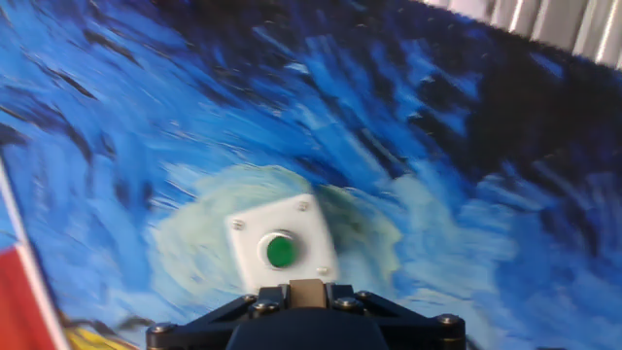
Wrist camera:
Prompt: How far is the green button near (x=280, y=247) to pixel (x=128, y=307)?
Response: 18.6 cm

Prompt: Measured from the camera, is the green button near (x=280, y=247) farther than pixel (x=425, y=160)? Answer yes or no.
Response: no

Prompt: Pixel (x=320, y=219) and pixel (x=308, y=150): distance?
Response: 8.7 cm

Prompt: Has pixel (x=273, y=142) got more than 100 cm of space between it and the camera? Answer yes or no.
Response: no

